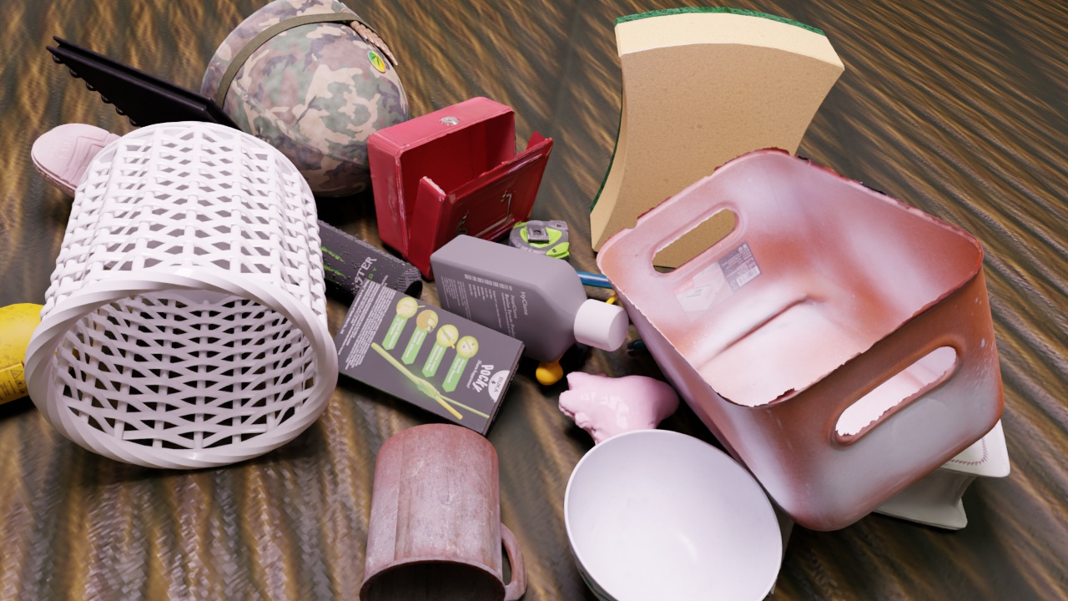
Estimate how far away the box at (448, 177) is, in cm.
76.8
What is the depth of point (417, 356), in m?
0.622
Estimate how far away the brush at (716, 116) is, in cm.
75.5
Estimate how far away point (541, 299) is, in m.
0.624
